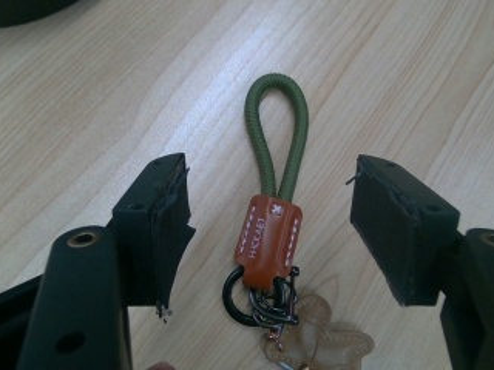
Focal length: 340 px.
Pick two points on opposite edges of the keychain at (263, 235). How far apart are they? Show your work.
Real span ≈ 12.1 cm
Opposite edges: (259, 326), (272, 74)
Span in pixels = sqrt((272 - 259)^2 + (326 - 74)^2) = 252 px
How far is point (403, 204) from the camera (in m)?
0.083
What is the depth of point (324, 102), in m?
0.176
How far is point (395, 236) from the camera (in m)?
0.087
